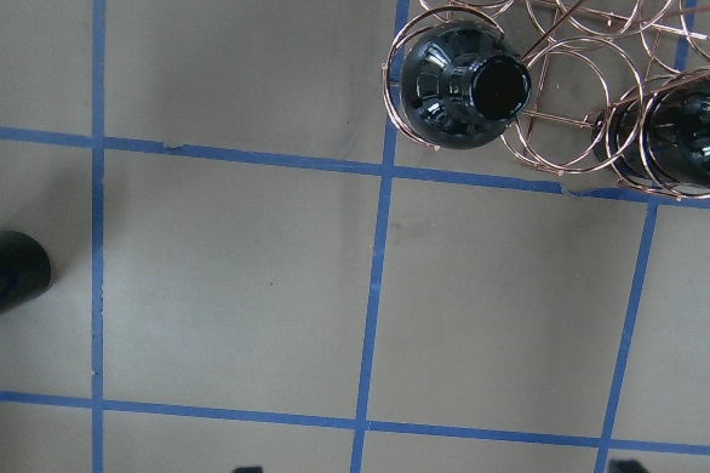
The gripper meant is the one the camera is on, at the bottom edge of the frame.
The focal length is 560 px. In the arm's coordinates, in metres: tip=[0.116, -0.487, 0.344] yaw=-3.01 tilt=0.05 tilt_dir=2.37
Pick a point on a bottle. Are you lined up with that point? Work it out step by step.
Bottle: at (464, 80)
Where the gripper would land: (391, 273)
Offset right in the image ≈ 0.026 m
Offset up in the image ≈ 0.124 m
Image right, in the arm's axes = (cos(yaw), sin(yaw)) = (cos(-3.01), sin(-3.01)) = (-0.991, -0.131)
Image up, in the arm's axes = (-sin(yaw), cos(yaw)) = (0.131, -0.991)
Move = offset right * image right + offset up * image up = 0.026 * (-0.991, -0.131) + 0.124 * (0.131, -0.991) = (-0.010, -0.126) m
Target = tip + move = (0.116, -0.487) + (-0.010, -0.126) = (0.106, -0.613) m
Distance to move = sqrt((-0.010)^2 + (-0.126)^2) = 0.126 m
Lined up (within 0.02 m)? 0.126 >= 0.02, so no
